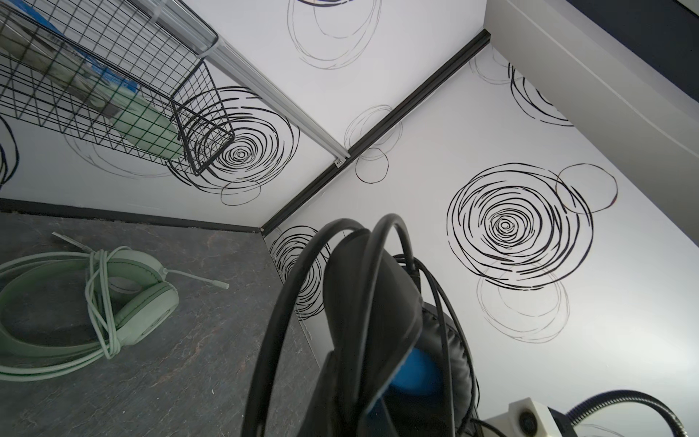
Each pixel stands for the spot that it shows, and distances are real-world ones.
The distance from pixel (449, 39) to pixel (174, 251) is 0.884 metres.
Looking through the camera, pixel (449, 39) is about 0.665 metres away.
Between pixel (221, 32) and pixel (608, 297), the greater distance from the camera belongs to pixel (608, 297).
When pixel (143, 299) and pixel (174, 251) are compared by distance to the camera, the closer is pixel (143, 299).
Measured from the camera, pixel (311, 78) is 0.542 metres away.
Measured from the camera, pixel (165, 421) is 0.409 metres away.
